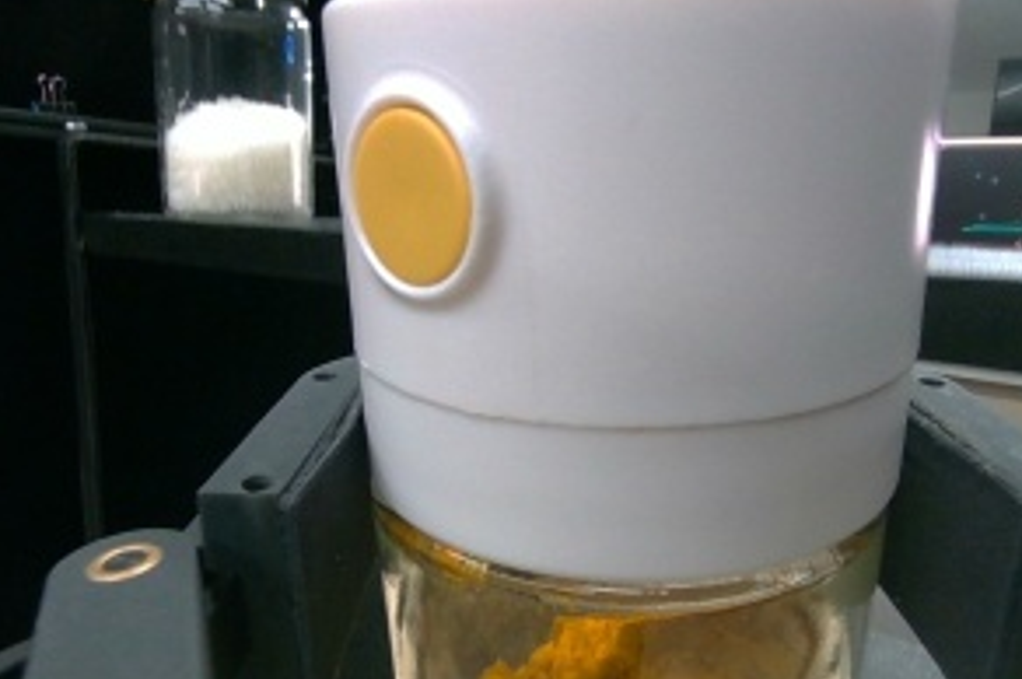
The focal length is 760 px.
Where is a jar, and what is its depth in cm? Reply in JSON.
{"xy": [232, 82], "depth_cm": 24.6}
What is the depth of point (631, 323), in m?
0.060
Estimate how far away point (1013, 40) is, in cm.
423.0
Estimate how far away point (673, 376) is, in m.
0.062
